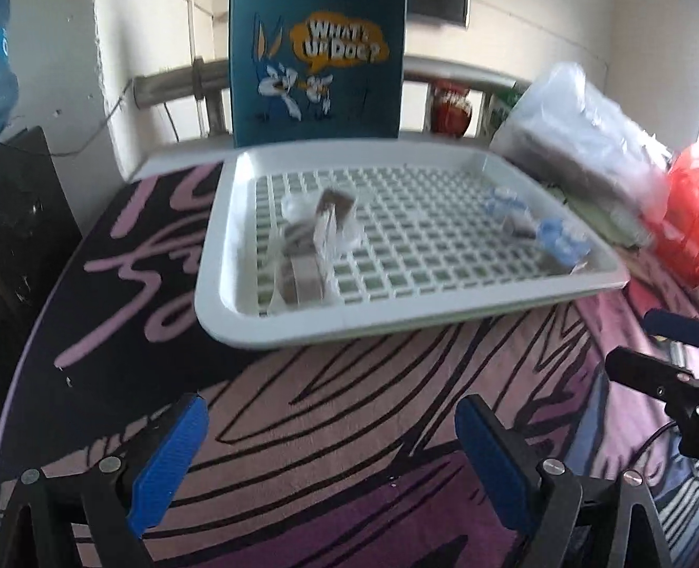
Operator: Where along the depth axis is the point at column 457, row 515, counting from the camera?
A) 0.223 m
B) 0.106 m
Robot: B)
Operator: Depth reading at the point at column 288, row 90?
A) 0.862 m
B) 0.405 m
C) 0.190 m
Robot: B)
Operator: Estimate the real-world distance between the point at column 345, row 131 and the point at column 457, row 515.
A) 0.231 m
B) 1.014 m
C) 0.110 m
D) 0.484 m
Robot: D)
Operator: If I drew a straight line from the point at column 379, row 263 to the point at column 344, row 217, how long would it be?
A) 0.018 m
B) 0.038 m
Robot: B)
Operator: Ranking the point at column 345, row 131 and the point at column 344, row 217 by distance from the camera, which comes out farther?
A) the point at column 344, row 217
B) the point at column 345, row 131
Robot: B)
Operator: Along the viewing direction, how far away is the point at column 87, row 337?
A) 0.158 m
B) 0.223 m
C) 0.314 m
Robot: A)
